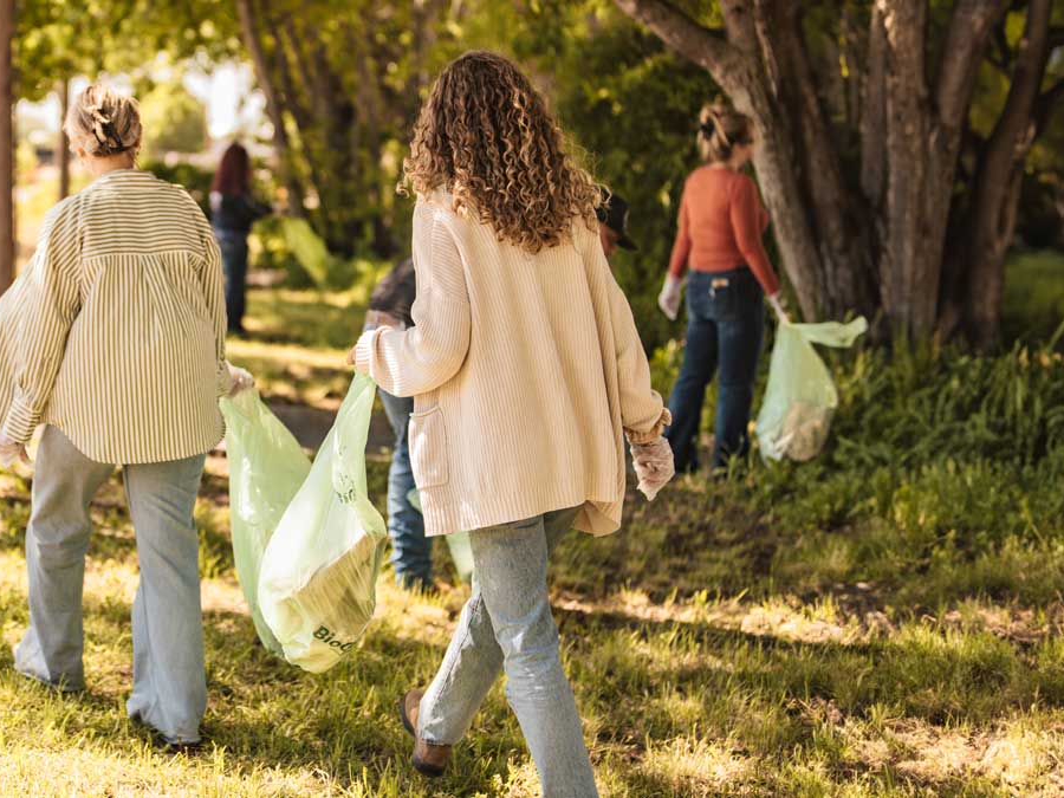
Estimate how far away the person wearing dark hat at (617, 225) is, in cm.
538.3
